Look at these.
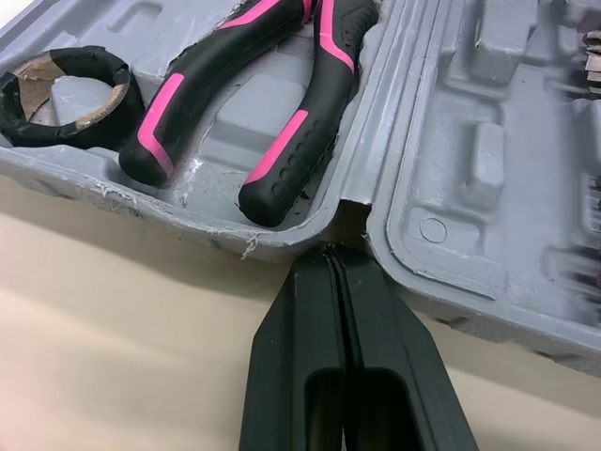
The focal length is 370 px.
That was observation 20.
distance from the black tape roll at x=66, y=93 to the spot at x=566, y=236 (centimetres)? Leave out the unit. 15.0
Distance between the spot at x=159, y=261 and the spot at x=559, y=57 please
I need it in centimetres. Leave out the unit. 15.4
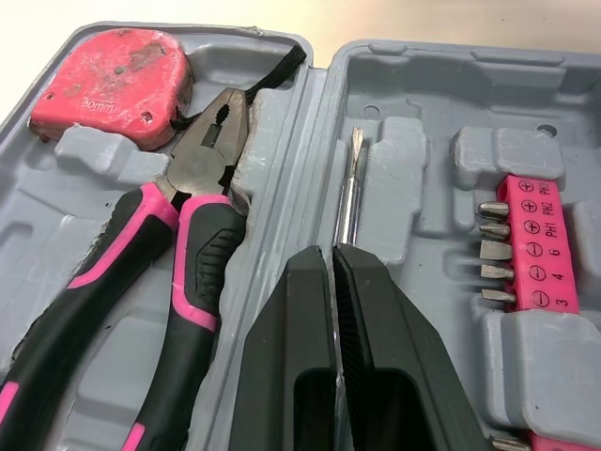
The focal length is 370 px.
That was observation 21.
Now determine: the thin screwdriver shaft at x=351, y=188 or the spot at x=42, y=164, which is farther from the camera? spot at x=42, y=164
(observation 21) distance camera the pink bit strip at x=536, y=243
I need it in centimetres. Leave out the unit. 10.9
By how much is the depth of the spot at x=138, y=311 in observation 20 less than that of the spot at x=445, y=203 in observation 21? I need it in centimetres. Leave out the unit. 2.9
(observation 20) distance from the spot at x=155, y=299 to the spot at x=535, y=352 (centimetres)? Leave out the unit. 9.8
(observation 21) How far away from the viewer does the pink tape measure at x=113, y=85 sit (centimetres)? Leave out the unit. 15.3
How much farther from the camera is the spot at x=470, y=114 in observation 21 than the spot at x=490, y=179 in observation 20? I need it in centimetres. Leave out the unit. 5.3
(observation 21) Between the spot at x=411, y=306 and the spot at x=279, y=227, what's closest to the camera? spot at x=411, y=306
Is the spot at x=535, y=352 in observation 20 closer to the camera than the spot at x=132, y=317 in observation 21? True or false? True
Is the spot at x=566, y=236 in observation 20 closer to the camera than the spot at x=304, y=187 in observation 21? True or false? True
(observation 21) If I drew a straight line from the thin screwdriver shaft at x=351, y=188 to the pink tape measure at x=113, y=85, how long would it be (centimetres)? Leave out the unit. 10.9
